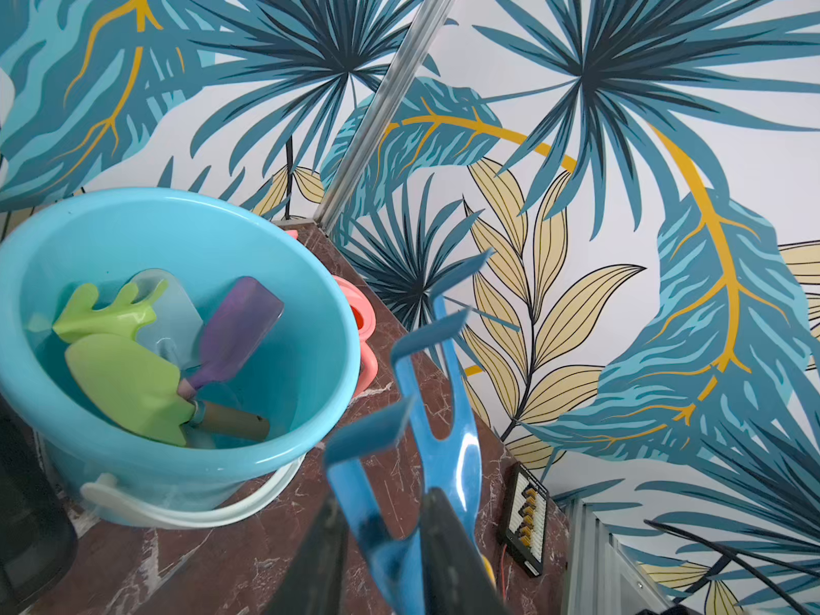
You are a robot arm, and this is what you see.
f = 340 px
The span of the bucket from edge to edge is 21.3 cm.
Of the blue fork-rake and the bucket, the camera is farther from the bucket.
The bucket at (104, 236) and the blue fork-rake at (460, 447) are 26.7 cm apart.
